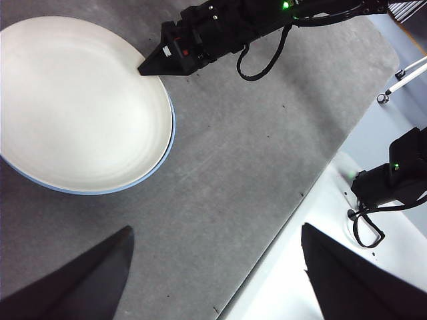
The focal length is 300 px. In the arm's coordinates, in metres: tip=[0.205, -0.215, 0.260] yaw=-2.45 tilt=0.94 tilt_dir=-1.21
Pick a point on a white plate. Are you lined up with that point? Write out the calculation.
White plate: pixel (81, 100)
Spot straight below the gripper: (126, 293)
Offset right in the image ~ -0.084 m
Offset up in the image ~ 0.189 m
Image right, in the arm's axes = (cos(yaw), sin(yaw)) = (cos(-2.45), sin(-2.45)) = (-0.770, -0.638)
Image up, in the arm's axes = (-sin(yaw), cos(yaw)) = (0.638, -0.770)
Move = offset right * image right + offset up * image up = -0.084 * (-0.770, -0.638) + 0.189 * (0.638, -0.770) = (0.185, -0.092) m
Goal = tip + move = (0.205, -0.215) + (0.185, -0.092) = (0.390, -0.307) m
Distance to move = sqrt(0.185**2 + (-0.092)**2) = 0.207 m
Lined up (within 0.02 m)? 0.207 >= 0.02, so no
